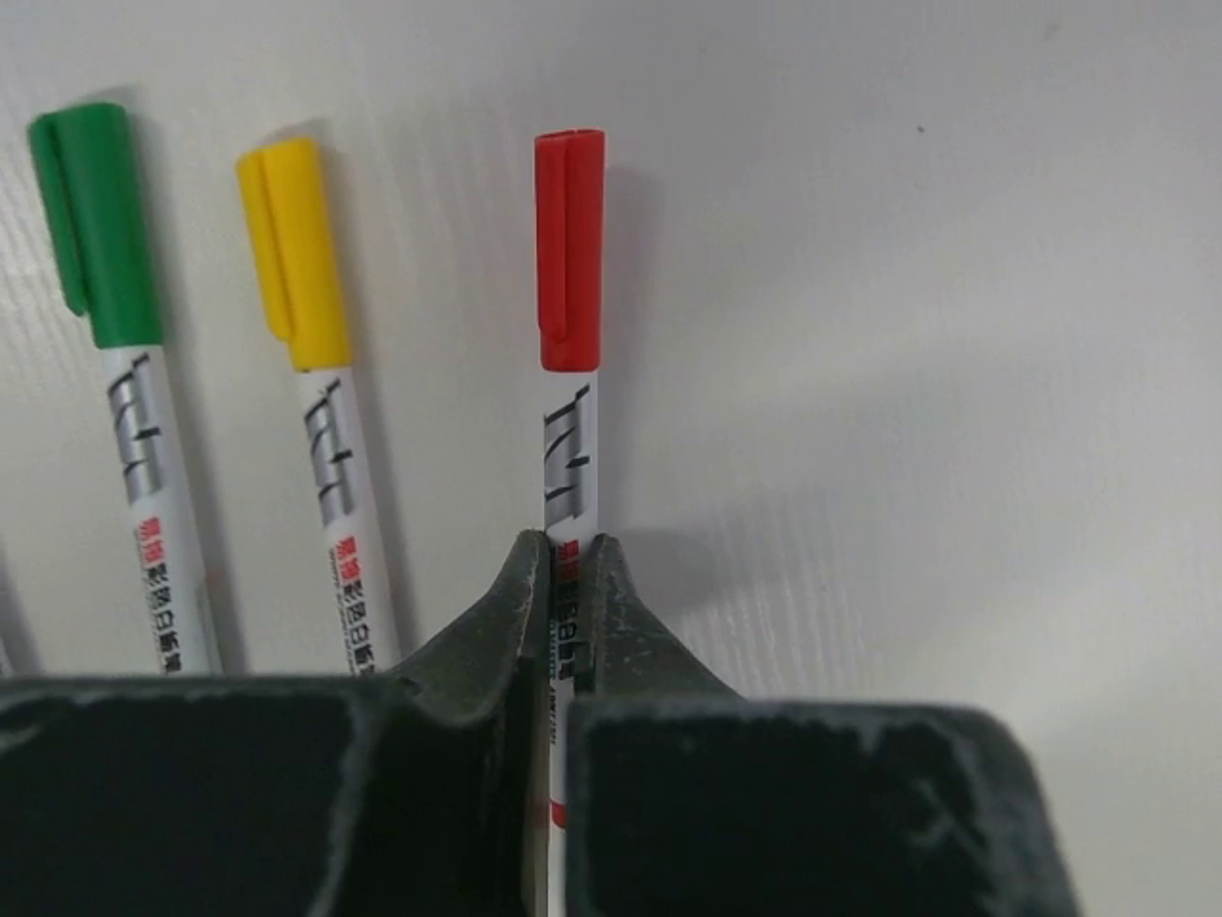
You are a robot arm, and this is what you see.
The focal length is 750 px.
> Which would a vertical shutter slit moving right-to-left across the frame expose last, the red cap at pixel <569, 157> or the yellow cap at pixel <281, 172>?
the yellow cap
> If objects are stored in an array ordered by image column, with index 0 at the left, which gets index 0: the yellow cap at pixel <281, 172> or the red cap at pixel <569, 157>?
the yellow cap
